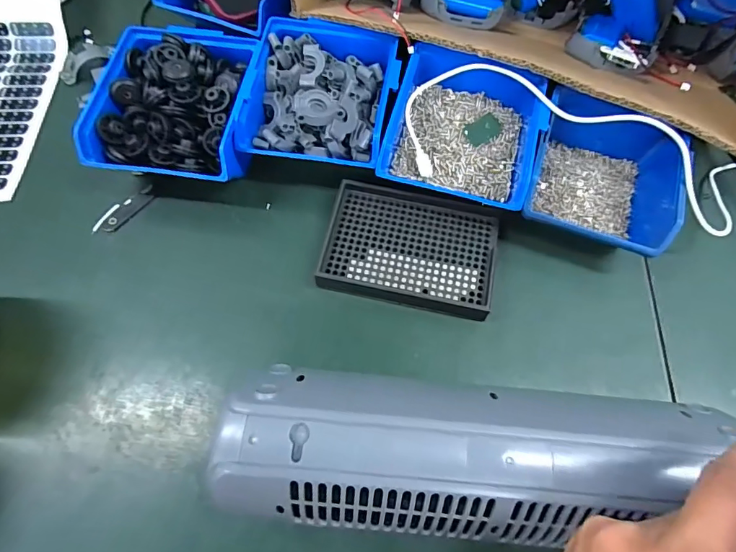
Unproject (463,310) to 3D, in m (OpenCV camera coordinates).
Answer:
(0.074, 0.025, 0.336)

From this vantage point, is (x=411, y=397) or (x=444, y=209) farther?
(x=444, y=209)

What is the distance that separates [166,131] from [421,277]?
236mm

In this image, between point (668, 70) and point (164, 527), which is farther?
point (668, 70)

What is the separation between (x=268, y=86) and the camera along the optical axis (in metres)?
0.376

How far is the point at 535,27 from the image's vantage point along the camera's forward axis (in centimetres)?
42.4

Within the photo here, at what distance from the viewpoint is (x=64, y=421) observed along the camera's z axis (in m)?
0.328

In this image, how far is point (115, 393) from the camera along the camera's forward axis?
0.333 meters

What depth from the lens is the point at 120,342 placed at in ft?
1.139

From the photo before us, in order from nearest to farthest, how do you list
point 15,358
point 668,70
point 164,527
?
point 164,527 < point 15,358 < point 668,70

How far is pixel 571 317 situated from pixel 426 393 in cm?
16.0

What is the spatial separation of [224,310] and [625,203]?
1.141 feet

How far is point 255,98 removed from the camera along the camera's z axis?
362 mm

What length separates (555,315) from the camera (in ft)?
1.158

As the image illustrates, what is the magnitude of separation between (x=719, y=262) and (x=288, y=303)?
1.179ft

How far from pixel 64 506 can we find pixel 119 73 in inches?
12.68

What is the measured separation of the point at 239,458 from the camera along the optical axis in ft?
0.771

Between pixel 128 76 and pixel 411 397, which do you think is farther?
pixel 128 76

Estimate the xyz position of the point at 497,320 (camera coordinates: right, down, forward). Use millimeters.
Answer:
(102, 34, 345)

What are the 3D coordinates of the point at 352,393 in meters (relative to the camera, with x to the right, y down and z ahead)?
(-0.008, 0.068, 0.263)

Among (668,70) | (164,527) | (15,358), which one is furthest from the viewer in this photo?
(668,70)

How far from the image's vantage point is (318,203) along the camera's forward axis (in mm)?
385

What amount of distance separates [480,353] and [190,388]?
0.708ft
